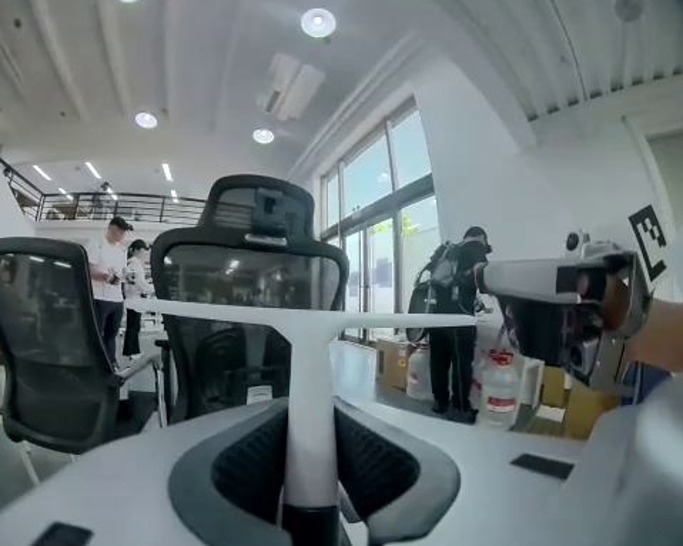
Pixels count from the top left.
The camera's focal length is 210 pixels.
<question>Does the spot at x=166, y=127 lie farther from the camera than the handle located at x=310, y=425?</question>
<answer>yes</answer>
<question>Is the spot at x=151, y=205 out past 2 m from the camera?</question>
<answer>yes</answer>
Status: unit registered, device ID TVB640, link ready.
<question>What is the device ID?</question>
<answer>The device ID is TVB640.</answer>
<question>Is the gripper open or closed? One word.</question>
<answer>Closed</answer>
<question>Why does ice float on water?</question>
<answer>Ice floats because it is less dense than liquid water.</answer>
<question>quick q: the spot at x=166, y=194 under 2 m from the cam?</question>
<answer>no</answer>
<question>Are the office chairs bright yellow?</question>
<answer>No, they're black.</answer>
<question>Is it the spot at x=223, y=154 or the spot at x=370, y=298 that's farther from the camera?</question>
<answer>the spot at x=223, y=154</answer>
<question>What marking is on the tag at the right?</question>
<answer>It has a blocky black-and-white pattern, like a printed tracking marker.</answer>
